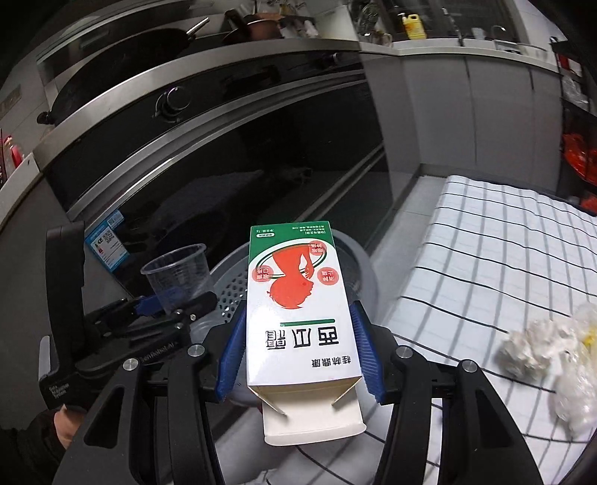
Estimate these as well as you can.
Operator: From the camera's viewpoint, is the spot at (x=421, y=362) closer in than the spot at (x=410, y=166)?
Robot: Yes
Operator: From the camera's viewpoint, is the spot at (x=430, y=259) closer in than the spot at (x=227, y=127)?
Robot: Yes
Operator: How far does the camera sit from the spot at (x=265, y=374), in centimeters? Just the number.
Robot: 8.6
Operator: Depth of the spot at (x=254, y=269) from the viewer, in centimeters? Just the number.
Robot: 12.1
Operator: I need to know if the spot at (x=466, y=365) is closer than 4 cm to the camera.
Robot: No
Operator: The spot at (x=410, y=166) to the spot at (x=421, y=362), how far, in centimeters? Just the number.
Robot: 121.6
